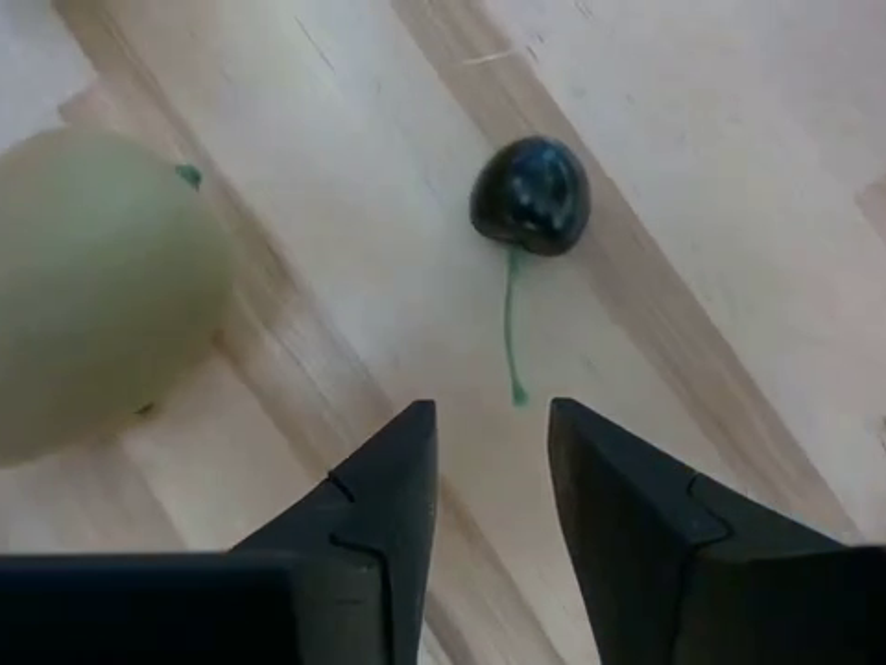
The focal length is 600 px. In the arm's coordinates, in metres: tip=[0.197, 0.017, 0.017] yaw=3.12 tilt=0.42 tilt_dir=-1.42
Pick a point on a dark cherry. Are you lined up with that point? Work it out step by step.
Dark cherry: pixel (532, 194)
Where the gripper would land: (505, 417)
Gap right in the image ≈ 0.005 m
Gap up in the image ≈ 0.046 m
Image right, in the arm's axes = (cos(yaw), sin(yaw)) = (cos(3.12), sin(3.12)) = (-1.000, 0.022)
Image up, in the arm's axes = (-sin(yaw), cos(yaw)) = (-0.022, -1.000)
Move = gap right * image right + gap up * image up = 0.005 * (-1.000, 0.022) + 0.046 * (-0.022, -1.000) = (-0.006, -0.046) m
Goal = tip + move = (0.197, 0.017) + (-0.006, -0.046) = (0.191, -0.029) m
Length of the move = sqrt((-0.006)^2 + (-0.046)^2) = 0.046 m
Lined up (within 0.02 m)? 0.046 >= 0.02, so no
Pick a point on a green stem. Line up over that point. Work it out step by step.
Green stem: pixel (510, 333)
Where the gripper would land: (505, 417)
Gap right in the image ≈ 0.002 m
Gap up in the image ≈ 0.019 m
Image right, in the arm's axes = (cos(yaw), sin(yaw)) = (cos(3.12), sin(3.12)) = (-1.000, 0.022)
Image up, in the arm's axes = (-sin(yaw), cos(yaw)) = (-0.022, -1.000)
Move = gap right * image right + gap up * image up = 0.002 * (-1.000, 0.022) + 0.019 * (-0.022, -1.000) = (-0.002, -0.019) m
Goal = tip + move = (0.197, 0.017) + (-0.002, -0.019) = (0.195, -0.002) m
Length of the move = sqrt((-0.002)^2 + (-0.019)^2) = 0.019 m
Already lined up (within 0.02 m)? 0.019 < 0.02, so yes
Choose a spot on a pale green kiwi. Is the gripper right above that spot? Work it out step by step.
Pale green kiwi: pixel (37, 296)
Where the gripper would land: (505, 417)
Gap right in the image ≈ -0.077 m
Gap up in the image ≈ 0.022 m
Image right, in the arm's axes = (cos(yaw), sin(yaw)) = (cos(3.12), sin(3.12)) = (-1.000, 0.022)
Image up, in the arm's axes = (-sin(yaw), cos(yaw)) = (-0.022, -1.000)
Move = gap right * image right + gap up * image up = -0.077 * (-1.000, 0.022) + 0.022 * (-0.022, -1.000) = (0.077, -0.024) m
Goal = tip + move = (0.197, 0.017) + (0.077, -0.024) = (0.274, -0.007) m
Length of the move = sqrt(0.077^2 + (-0.024)^2) = 0.081 m
Lined up (within 0.02 m)? 0.081 >= 0.02, so no
